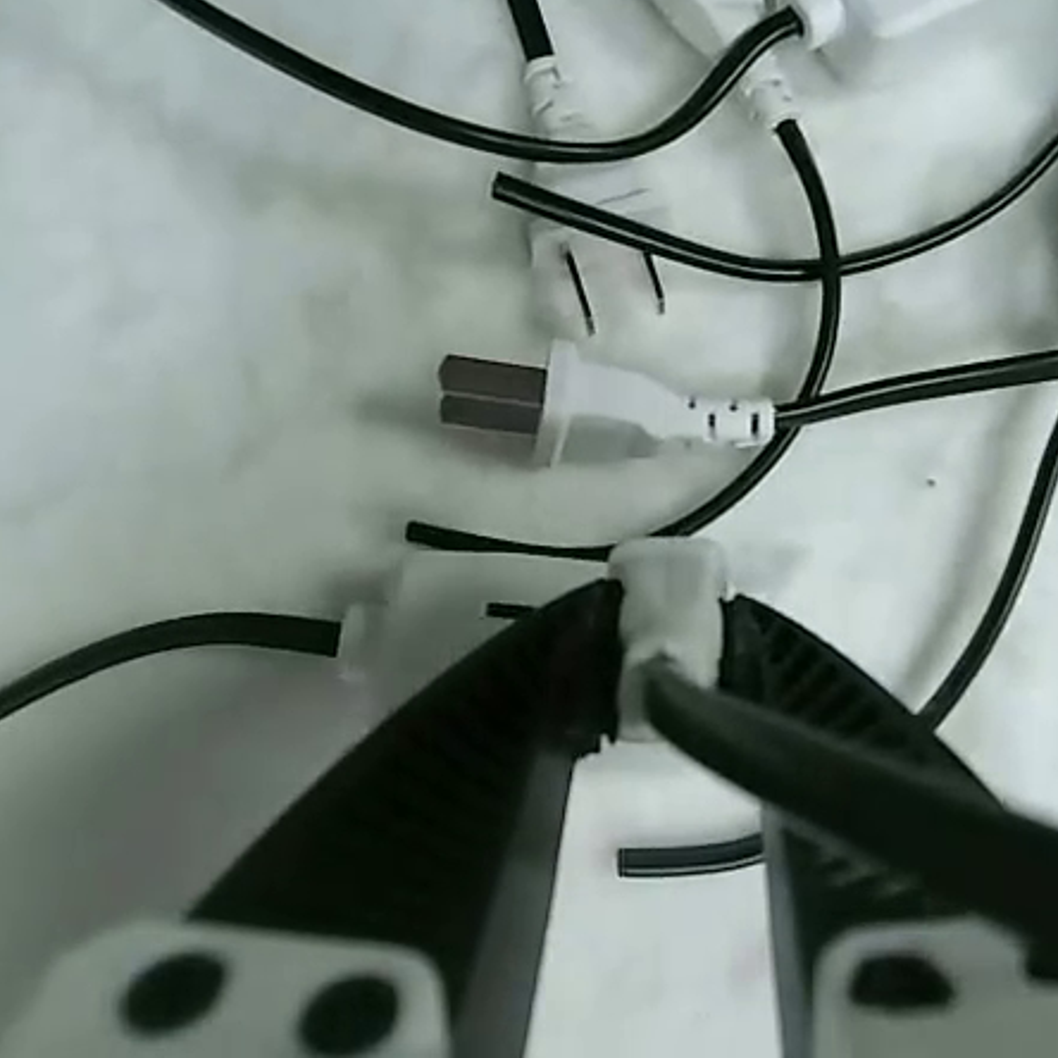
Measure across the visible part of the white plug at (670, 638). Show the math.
Physical span ≈ 1.2 cm
Edge pixels: (622, 641), (722, 636)
Span in pixels = √((722 − 622)² + (641 − 636)²) = 100 px
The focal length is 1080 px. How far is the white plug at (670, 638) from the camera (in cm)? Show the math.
Depth = focal length × physical span ÷ span in pixels = 1080 × 1.2 ÷ 100 = 13.0 cm
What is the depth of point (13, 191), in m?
0.183
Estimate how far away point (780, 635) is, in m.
0.129
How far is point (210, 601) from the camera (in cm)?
17.0
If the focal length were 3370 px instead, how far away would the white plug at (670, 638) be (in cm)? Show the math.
Depth = focal length × physical span ÷ span in pixels = 3370 × 1.2 ÷ 100 = 40.4 cm
